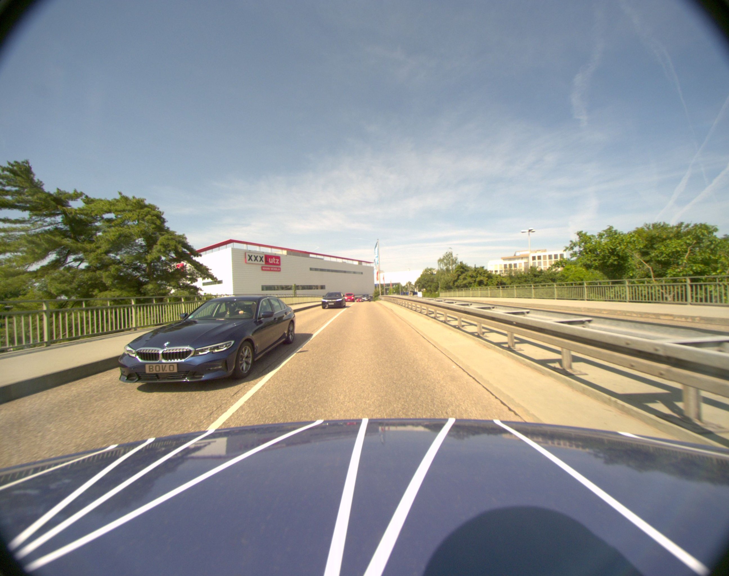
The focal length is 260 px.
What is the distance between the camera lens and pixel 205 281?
17.3 metres

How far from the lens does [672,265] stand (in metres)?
16.9

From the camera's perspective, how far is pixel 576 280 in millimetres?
17951

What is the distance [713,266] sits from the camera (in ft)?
52.8

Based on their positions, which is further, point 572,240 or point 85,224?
point 572,240

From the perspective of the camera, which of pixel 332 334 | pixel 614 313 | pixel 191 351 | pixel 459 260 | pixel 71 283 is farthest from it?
pixel 459 260

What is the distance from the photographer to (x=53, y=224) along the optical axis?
1567 cm

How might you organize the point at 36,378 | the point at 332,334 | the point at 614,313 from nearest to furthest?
the point at 36,378, the point at 332,334, the point at 614,313

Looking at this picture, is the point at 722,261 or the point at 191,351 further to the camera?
the point at 722,261

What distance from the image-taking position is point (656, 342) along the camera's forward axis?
619cm

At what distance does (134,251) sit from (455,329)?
19.0m

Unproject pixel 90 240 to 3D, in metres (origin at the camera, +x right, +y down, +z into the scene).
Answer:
(-17.77, -3.22, 16.49)

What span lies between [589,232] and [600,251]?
8.98 feet

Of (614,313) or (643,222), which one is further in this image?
(643,222)

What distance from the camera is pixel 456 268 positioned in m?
39.9

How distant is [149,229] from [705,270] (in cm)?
3444

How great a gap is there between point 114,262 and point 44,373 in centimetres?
1432

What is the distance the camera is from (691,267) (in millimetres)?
15453

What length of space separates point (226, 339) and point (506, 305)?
18.7 metres

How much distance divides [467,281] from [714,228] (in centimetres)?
2214

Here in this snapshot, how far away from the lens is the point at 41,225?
15287 millimetres

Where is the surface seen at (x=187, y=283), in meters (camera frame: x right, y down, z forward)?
(-12.10, -0.47, 17.34)

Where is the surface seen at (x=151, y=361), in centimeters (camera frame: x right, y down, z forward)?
(-321, 106, 384)
